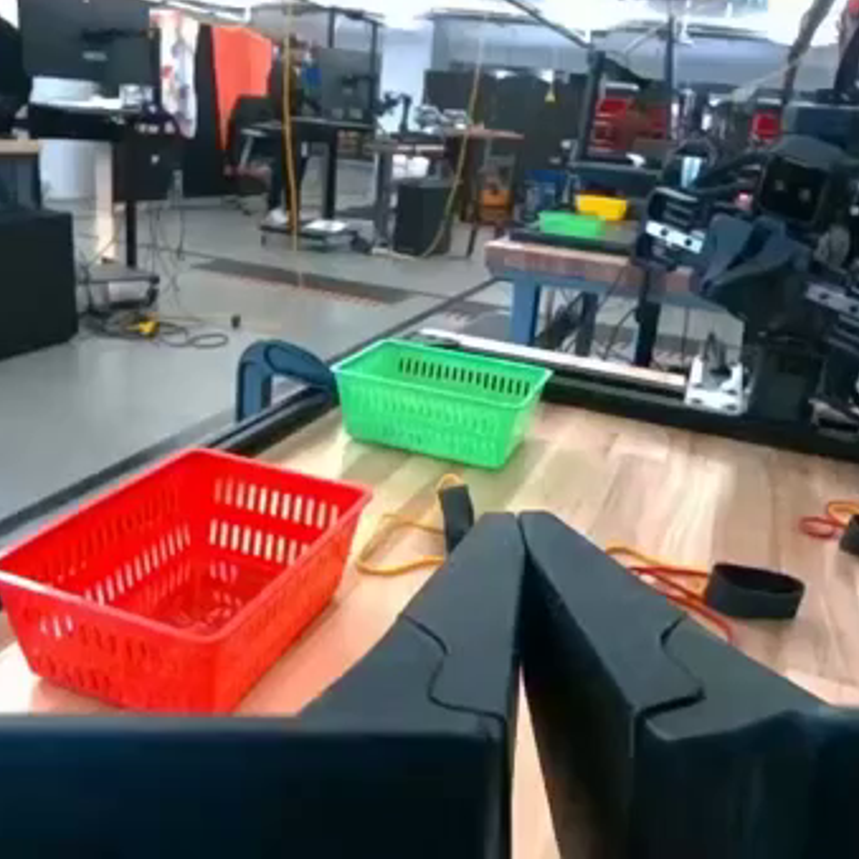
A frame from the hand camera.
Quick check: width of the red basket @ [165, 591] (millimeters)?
168 mm

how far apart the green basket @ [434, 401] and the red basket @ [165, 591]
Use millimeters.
247 mm

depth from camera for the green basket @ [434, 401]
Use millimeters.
605 mm

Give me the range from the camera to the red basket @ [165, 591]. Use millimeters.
424 mm

